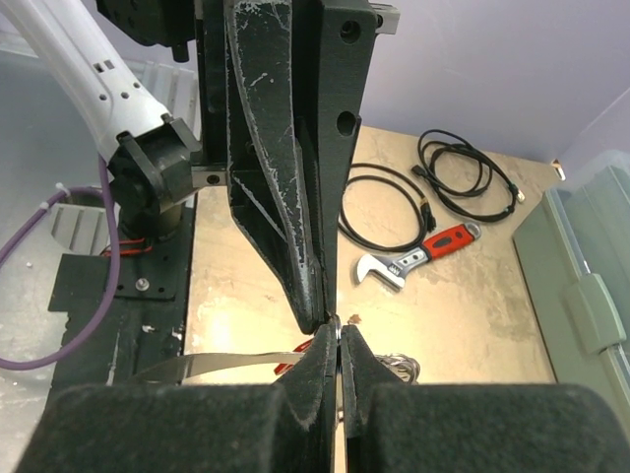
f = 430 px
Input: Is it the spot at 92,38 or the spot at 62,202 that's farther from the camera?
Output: The spot at 62,202.
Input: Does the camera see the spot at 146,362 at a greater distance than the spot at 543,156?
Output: No.
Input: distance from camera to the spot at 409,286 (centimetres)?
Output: 59.2cm.
